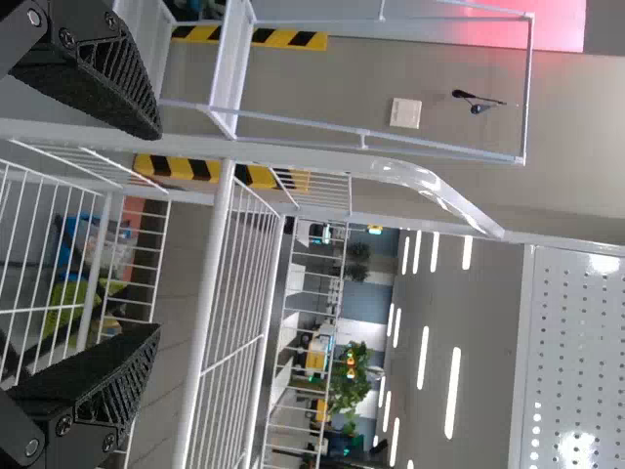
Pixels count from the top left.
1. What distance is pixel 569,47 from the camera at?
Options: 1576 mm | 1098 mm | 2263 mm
1576 mm
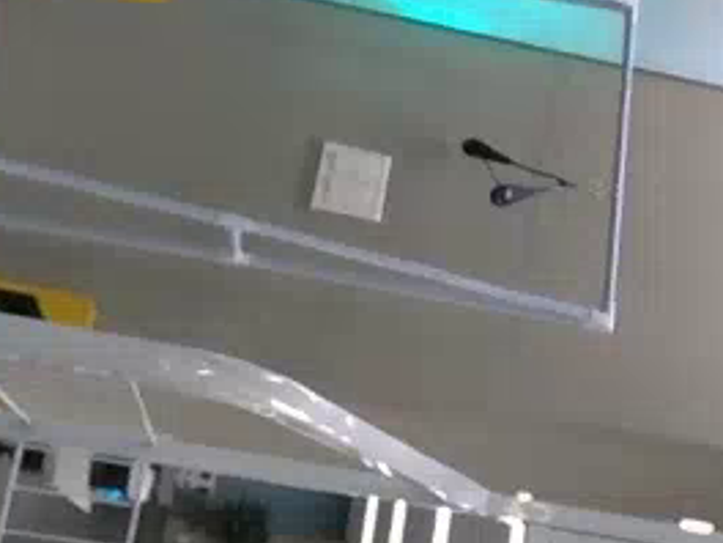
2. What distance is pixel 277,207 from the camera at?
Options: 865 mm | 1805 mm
1805 mm
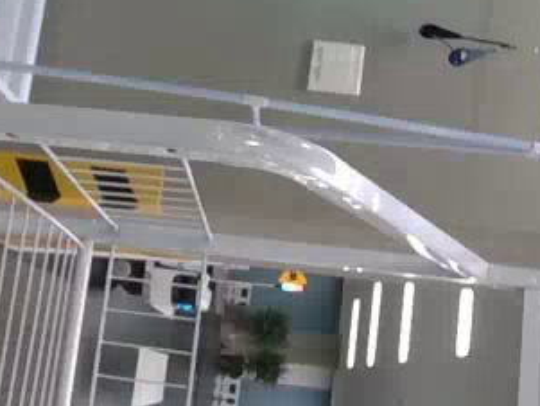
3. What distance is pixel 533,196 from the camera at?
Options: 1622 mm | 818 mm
1622 mm
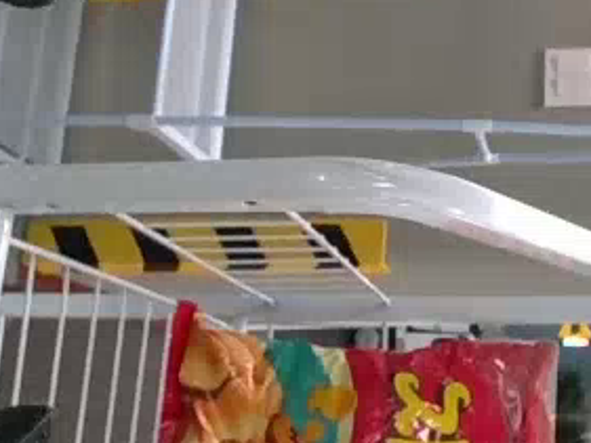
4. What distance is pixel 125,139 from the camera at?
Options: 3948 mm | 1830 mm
1830 mm
